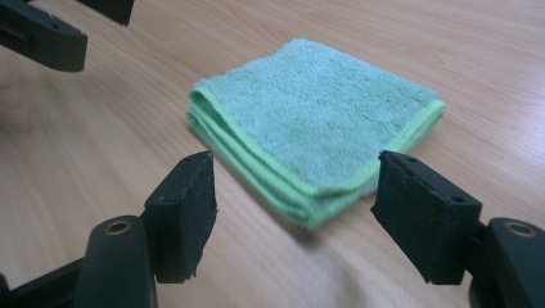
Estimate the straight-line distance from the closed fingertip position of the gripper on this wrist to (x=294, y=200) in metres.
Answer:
0.03

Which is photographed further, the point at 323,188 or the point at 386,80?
the point at 386,80

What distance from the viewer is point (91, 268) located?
0.05 meters

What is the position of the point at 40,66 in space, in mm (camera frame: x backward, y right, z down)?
(-268, -224, -86)

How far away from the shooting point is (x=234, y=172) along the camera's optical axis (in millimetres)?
171

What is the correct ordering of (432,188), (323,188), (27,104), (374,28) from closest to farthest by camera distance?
(432,188), (323,188), (27,104), (374,28)

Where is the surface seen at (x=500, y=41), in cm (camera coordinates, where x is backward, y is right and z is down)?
(-25.8, 21.3, -10.5)

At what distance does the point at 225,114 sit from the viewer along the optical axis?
168 millimetres

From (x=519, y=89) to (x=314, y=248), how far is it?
207 mm

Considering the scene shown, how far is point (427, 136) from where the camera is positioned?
183 mm

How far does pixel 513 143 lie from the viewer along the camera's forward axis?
6.93 inches

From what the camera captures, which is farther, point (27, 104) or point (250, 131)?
point (27, 104)

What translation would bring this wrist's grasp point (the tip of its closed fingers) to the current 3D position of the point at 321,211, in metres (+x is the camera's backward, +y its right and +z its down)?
(-0.019, 0.015, 0.018)

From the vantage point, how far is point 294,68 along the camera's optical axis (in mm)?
204

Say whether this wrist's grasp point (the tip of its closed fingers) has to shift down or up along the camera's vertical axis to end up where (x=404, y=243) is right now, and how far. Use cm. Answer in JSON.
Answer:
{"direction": "down", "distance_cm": 1.9}

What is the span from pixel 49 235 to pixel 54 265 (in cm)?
1.9

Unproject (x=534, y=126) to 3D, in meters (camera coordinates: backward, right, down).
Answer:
(-0.185, 0.176, -0.019)

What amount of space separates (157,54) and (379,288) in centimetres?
26.8

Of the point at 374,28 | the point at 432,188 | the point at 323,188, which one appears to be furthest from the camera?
the point at 374,28

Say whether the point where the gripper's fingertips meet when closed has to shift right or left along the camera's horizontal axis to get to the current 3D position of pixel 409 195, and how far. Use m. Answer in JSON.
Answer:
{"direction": "right", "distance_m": 0.031}

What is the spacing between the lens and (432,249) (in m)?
0.07

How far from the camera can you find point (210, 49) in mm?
272

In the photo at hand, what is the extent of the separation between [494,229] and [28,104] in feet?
1.00

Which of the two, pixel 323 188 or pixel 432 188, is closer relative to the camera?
pixel 432 188

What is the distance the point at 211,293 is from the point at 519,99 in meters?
0.25

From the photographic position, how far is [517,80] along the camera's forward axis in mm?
218

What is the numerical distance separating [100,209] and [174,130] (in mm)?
69
